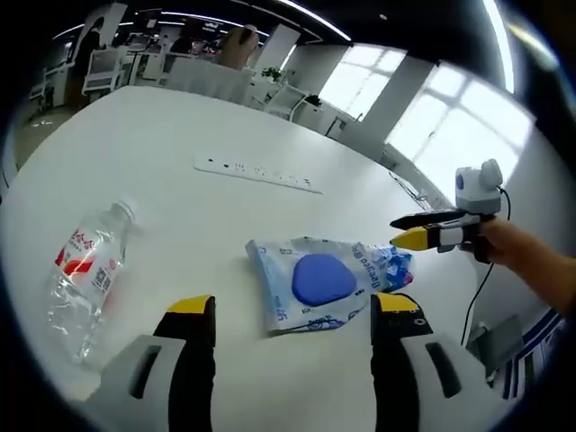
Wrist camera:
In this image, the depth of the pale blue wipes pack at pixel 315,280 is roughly 233 mm.
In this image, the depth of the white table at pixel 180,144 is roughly 322 mm.
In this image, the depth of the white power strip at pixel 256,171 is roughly 379 mm.
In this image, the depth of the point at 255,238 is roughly 253 mm.
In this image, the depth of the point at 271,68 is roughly 2699 mm.
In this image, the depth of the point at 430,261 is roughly 510 mm.
